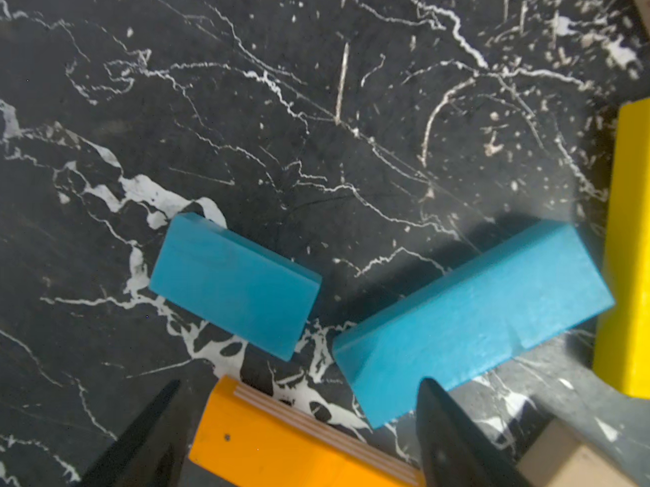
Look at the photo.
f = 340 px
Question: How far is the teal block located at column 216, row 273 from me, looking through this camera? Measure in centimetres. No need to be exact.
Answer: Roughly 12 cm from the viewpoint.

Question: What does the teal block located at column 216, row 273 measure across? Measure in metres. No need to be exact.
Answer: About 0.03 m, judging by the image.

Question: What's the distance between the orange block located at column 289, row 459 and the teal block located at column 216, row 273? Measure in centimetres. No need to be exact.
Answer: Best guess: 7 cm.

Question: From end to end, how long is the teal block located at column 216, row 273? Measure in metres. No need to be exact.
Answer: 0.06 m.

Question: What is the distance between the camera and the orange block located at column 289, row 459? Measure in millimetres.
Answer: Depth: 122 mm.

